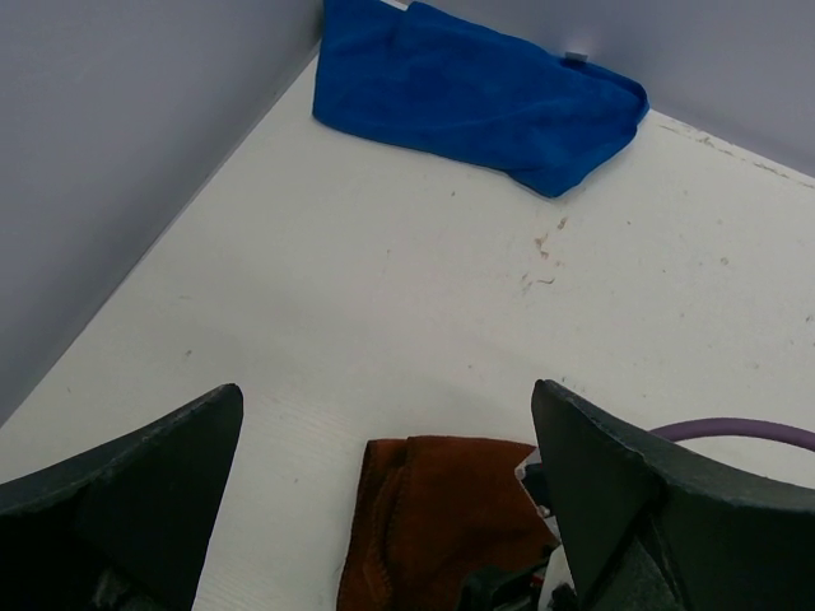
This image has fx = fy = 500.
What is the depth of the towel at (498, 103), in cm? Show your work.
Actual size ≈ 33.3 cm
Endpoints: (321, 47), (625, 144)
Size in pixels = √((625 − 321)² + (144 − 47)²) = 319 px
Depth = focal length × actual size ÷ size in pixels = 500 × 33.3 ÷ 319 = 52.2 cm
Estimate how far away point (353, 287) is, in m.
0.42
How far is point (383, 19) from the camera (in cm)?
53.9
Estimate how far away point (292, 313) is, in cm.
40.5
